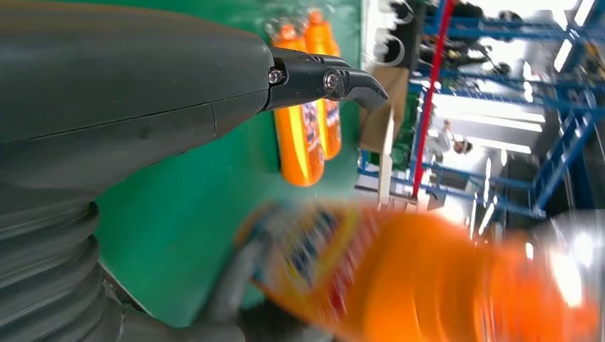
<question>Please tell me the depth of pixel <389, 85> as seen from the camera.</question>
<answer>87.9 cm.</answer>
